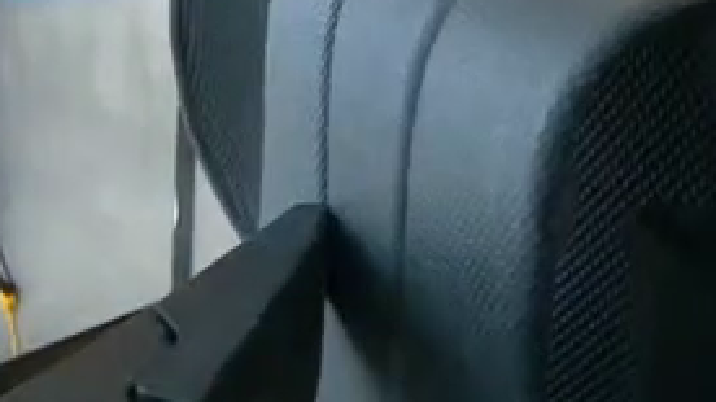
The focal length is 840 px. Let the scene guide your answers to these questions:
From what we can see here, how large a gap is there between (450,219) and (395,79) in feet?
0.057

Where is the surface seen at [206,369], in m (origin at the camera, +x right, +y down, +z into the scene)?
(-0.011, 0.013, 0.066)

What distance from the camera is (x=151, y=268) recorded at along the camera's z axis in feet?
7.261

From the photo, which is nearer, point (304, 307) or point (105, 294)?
point (304, 307)

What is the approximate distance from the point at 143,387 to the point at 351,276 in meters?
0.047

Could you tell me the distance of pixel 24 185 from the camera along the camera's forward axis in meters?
2.656

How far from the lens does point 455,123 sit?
91 millimetres

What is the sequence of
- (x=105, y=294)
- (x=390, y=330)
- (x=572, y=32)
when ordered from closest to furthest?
(x=572, y=32)
(x=390, y=330)
(x=105, y=294)

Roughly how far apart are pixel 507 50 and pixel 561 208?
0.018 metres

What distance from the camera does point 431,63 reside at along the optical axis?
93 mm

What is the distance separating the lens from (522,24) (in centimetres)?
8.8

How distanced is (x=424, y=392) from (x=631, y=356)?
2.5cm

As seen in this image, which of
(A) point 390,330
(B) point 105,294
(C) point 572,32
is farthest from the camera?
(B) point 105,294

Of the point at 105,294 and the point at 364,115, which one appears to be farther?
the point at 105,294

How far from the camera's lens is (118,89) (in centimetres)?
211.4

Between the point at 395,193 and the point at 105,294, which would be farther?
the point at 105,294

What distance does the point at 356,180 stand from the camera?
104mm

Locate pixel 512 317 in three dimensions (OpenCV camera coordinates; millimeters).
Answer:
(16, 12, 90)

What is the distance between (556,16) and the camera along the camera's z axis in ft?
0.284

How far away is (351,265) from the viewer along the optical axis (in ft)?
0.356

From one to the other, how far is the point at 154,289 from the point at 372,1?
220.2cm

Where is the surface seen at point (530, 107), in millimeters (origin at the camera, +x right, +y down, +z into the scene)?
(18, -10, 85)
